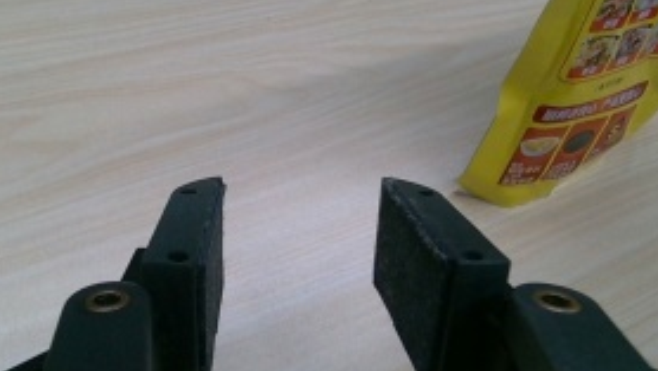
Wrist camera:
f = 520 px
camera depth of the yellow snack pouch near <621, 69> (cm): 18.4
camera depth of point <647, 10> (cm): 17.0
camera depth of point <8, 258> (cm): 15.9
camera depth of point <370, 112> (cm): 24.0
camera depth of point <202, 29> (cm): 26.0
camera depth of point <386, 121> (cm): 23.8
